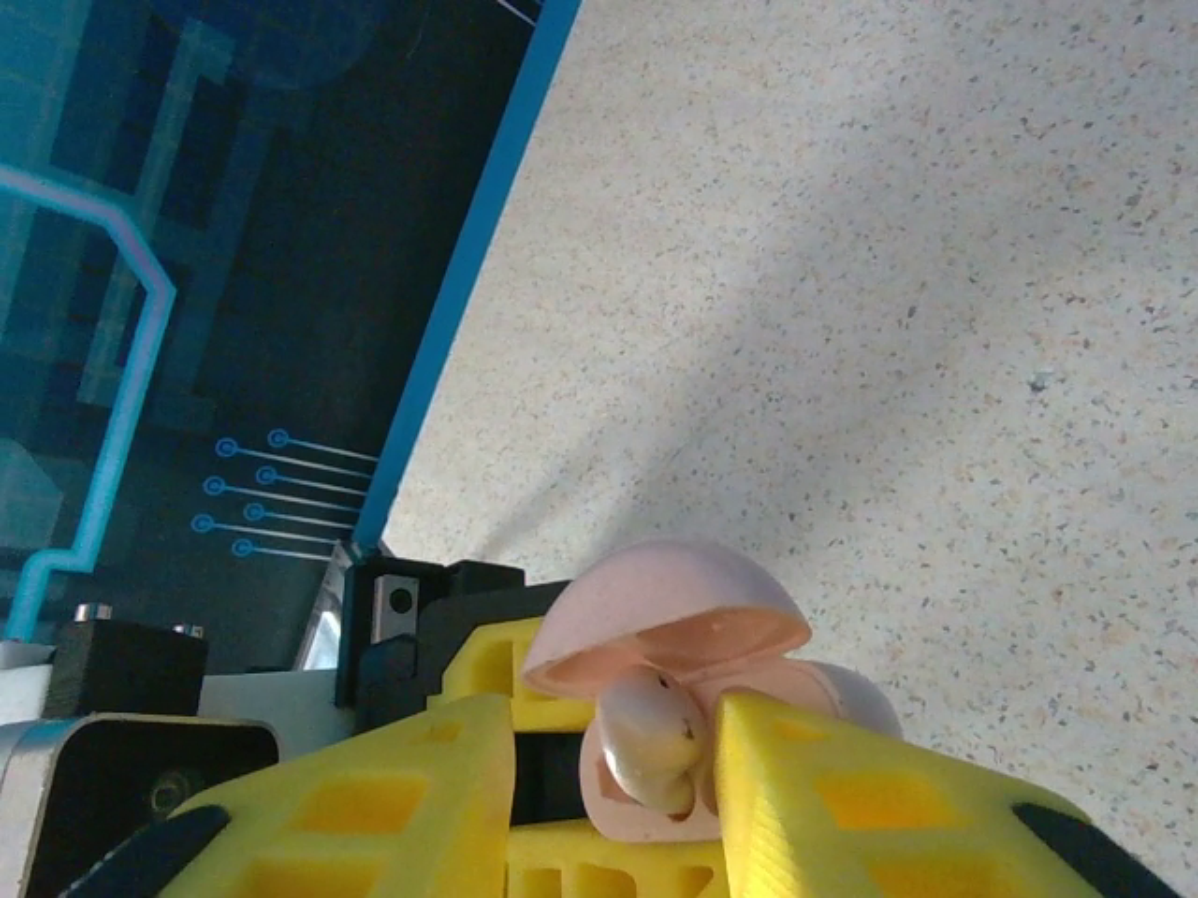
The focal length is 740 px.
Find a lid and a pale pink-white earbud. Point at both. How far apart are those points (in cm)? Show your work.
Lid: pixel (693, 608), depth ≈ 9.1 cm
Pale pink-white earbud: pixel (650, 721), depth ≈ 9.6 cm
Offset across the image ≈ 1.7 cm
Depth offset = 9.6 - 9.1 = 0.5 cm
Straight-line distance = √(offset across the image² + depth offset²) = √(1.7² + 0.5²) = 1.8 cm
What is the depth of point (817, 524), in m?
0.333
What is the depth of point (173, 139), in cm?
54.2
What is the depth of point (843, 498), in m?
0.326
